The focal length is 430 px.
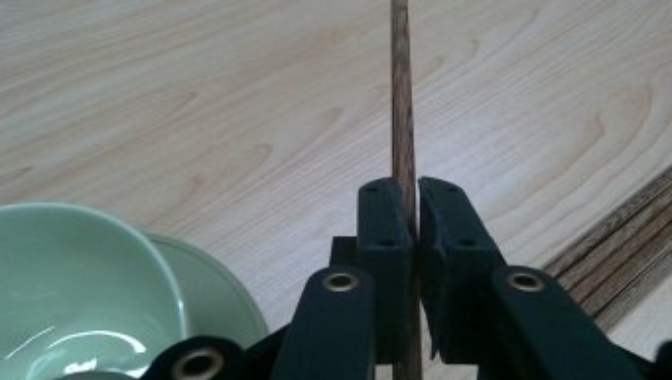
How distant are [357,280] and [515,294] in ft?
0.086

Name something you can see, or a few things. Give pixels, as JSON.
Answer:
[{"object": "dark wooden chopstick", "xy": [401, 62]}, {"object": "green bowl", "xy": [56, 278]}]

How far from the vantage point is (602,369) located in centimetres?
5.2

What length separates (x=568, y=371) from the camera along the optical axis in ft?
0.170

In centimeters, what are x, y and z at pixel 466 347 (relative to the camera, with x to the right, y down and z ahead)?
(2.5, 3.1, 8.1)

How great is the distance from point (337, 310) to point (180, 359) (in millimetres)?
23

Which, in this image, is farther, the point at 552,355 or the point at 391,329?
the point at 391,329

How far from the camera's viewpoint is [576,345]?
0.056 metres

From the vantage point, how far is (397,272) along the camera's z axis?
0.081 metres

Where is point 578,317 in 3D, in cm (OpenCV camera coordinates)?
(3.6, 1.9, 6.1)

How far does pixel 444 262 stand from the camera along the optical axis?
0.264 feet

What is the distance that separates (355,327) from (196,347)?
0.023 m

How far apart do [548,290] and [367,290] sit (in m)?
0.030

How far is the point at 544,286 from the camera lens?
6.9 cm

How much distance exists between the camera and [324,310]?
0.067 meters

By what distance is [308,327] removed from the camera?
6.3cm

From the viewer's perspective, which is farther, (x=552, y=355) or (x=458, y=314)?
(x=458, y=314)
